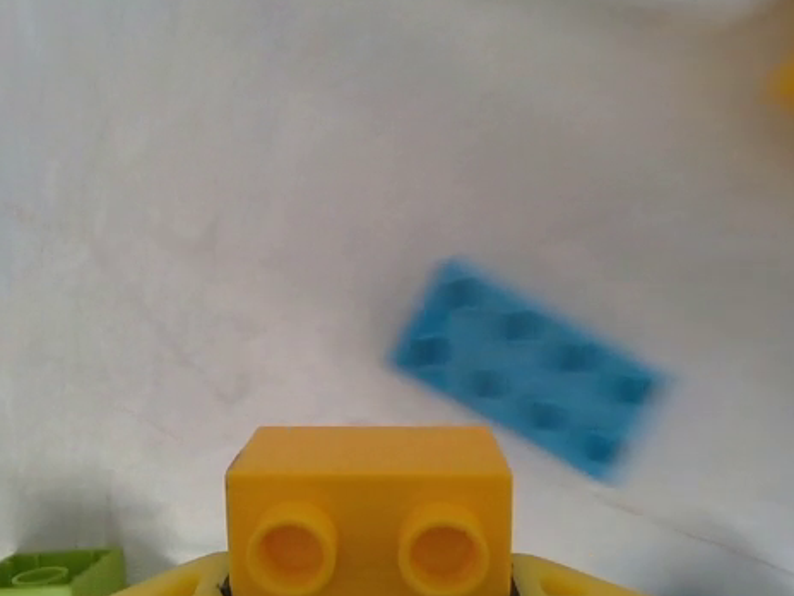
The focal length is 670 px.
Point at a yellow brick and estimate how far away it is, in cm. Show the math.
Location: (372, 533)
Opposite edges: (231, 588), (509, 588)
Span in the image = 509 - 231 = 278 px
Physical span ≈ 3.2 cm
Depth = focal length · physical span / span in the image = 670 · 3.2 / 278 = 7.7 cm
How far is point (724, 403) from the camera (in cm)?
18.5
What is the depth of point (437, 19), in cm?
18.9
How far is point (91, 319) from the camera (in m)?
0.191
